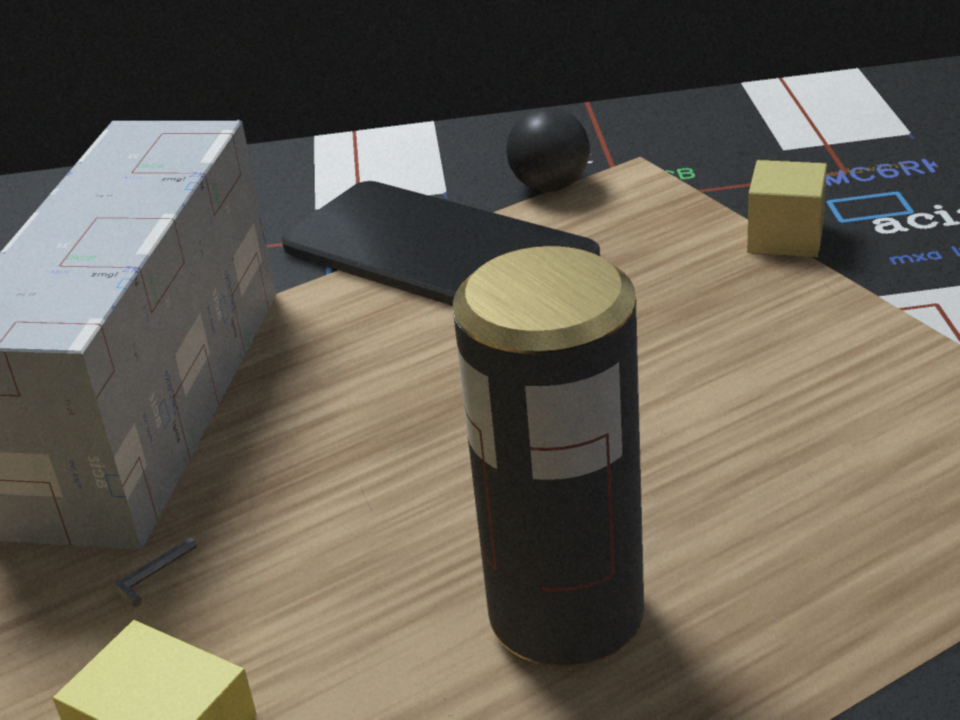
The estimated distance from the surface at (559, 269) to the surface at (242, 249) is 247mm.
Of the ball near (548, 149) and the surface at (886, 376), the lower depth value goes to the surface at (886, 376).
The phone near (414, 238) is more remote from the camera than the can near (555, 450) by 279mm.
